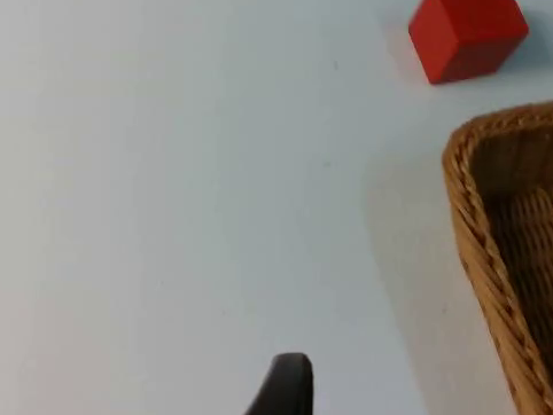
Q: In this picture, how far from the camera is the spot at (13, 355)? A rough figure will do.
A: Approx. 0.37 meters.
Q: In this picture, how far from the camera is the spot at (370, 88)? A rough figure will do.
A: Approx. 0.46 meters.
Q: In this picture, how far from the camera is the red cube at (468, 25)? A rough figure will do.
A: Approx. 0.43 meters.
